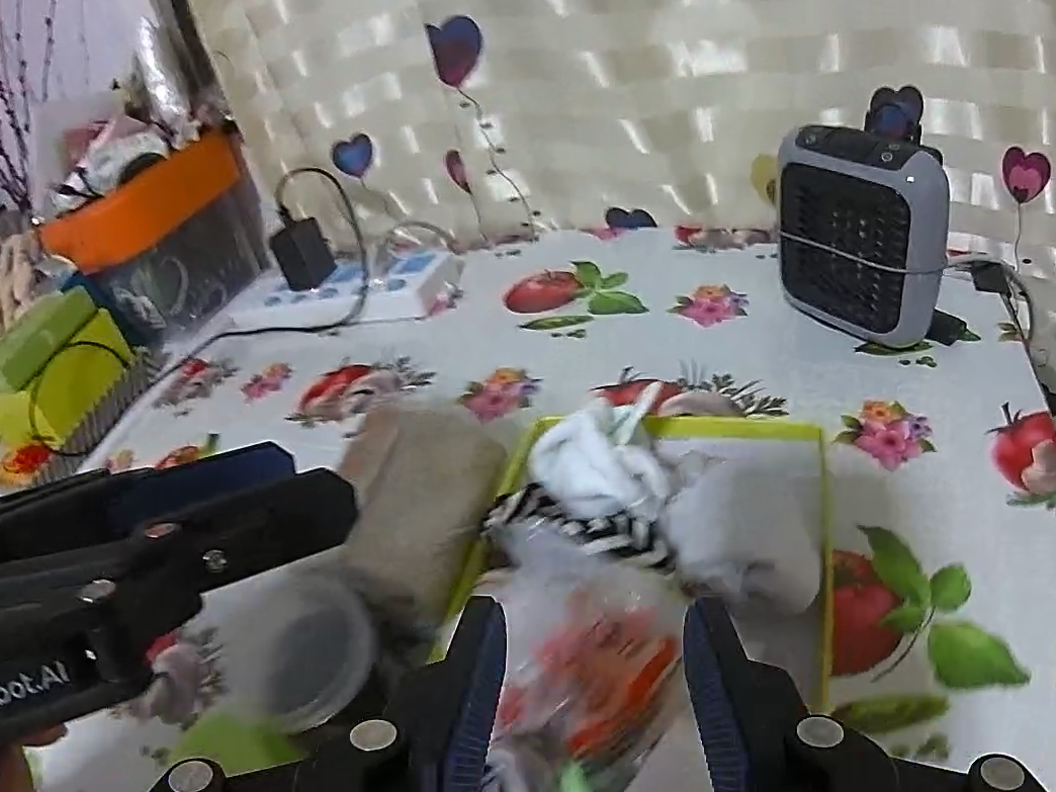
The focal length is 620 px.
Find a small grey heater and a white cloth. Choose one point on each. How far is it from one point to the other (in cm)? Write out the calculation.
Small grey heater: pixel (859, 198), depth ≈ 31.0 cm
White cloth: pixel (735, 531), depth ≈ 22.8 cm
Difference across the image ≈ 20.3 cm
Depth difference = 31.0 - 22.8 = 8.2 cm
Total distance = √(difference across the image² + depth difference²) = √(20.3² + 8.2²) = 21.9 cm
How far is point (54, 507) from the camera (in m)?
0.123
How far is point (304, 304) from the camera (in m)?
0.538
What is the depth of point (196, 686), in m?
0.283
